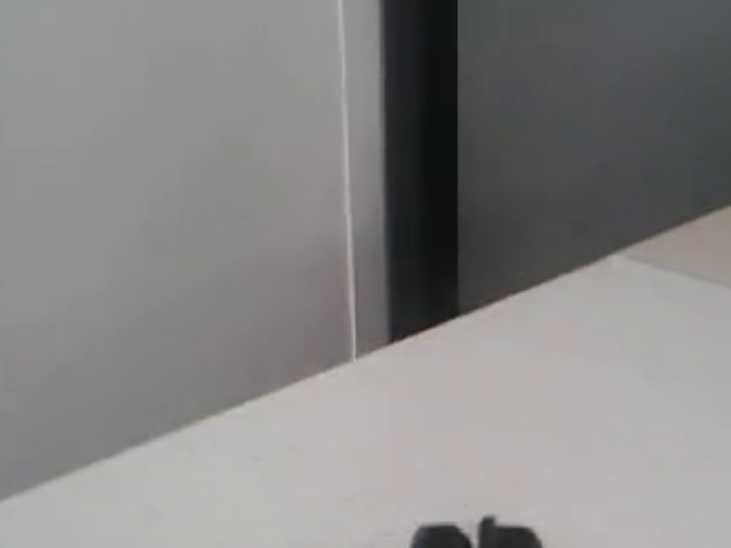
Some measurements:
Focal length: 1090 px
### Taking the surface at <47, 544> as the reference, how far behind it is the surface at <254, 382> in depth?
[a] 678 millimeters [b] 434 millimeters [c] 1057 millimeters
a

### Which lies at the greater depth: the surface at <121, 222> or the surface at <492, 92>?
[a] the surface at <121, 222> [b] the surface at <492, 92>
b

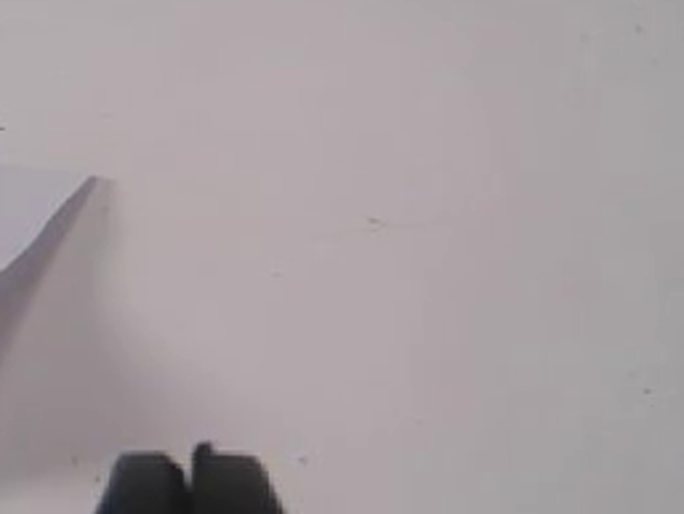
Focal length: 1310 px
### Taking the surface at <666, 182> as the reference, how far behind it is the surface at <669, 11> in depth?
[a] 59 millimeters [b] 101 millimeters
a

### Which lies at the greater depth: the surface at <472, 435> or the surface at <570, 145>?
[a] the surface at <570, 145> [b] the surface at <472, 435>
a

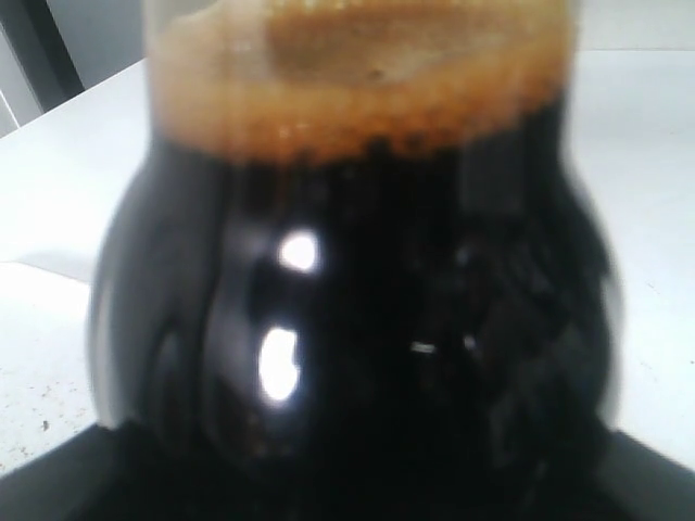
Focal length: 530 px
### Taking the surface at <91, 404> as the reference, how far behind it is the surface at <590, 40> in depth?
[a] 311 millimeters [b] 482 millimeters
a

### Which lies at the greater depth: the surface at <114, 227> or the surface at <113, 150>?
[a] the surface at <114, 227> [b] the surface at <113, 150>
b

